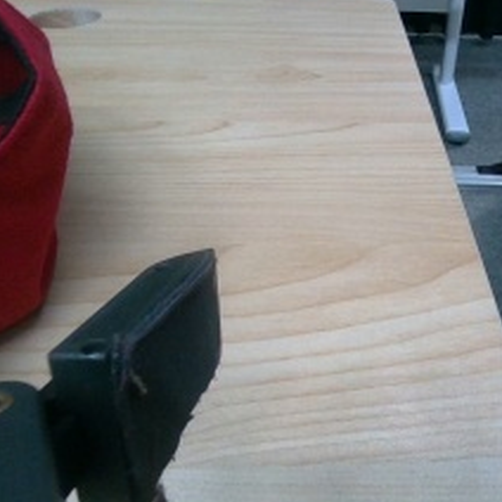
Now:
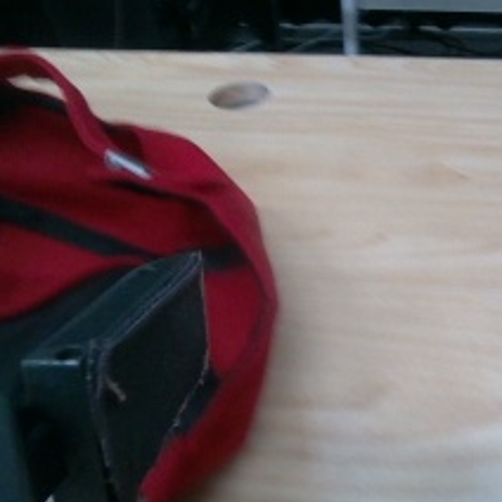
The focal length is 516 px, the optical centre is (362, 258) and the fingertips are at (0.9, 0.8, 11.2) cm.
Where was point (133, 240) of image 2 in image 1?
out of view
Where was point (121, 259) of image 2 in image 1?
out of view
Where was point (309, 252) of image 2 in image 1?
[139, 140]
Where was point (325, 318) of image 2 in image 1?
[157, 195]
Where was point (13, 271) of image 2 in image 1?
out of view
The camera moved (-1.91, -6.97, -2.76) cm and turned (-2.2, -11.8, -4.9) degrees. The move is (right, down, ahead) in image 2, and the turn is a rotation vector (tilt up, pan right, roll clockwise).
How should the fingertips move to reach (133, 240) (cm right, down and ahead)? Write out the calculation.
In image 1: out of view, so can't triangulate
Depth by eye ≈ 28.4 cm
Right of the camera = (x − centre x) × depth ÷ focal length = (133 − 362) × 28.4 ÷ 516 = -12.6 cm
Down from the camera = (y − centre y) × depth ÷ focal length = (240 − 258) × 28.4 ÷ 516 = -1.0 cm
From the fingertips = (right, down, depth) − fingertips = (-12.6, -1.0, 28.4) − (0.9, 0.8, 11.2) = (-13.5, -1.8, 17.2) cm
Between the fingers? no
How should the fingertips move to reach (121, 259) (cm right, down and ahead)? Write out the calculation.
In image 1: out of view, so can't triangulate
Depth by eye ≈ 28.0 cm
Right of the camera = (x − centre x) × depth ÷ focal length = (121 − 362) × 28.0 ÷ 516 = -13.1 cm
Down from the camera = (y − centre y) × depth ÷ focal length = (259 − 258) × 28.0 ÷ 516 = 0.1 cm
From the fingertips = (right, down, depth) − fingertips = (-13.1, 0.1, 28.0) − (0.9, 0.8, 11.2) = (-14.0, -0.7, 16.8) cm
Between the fingers? no
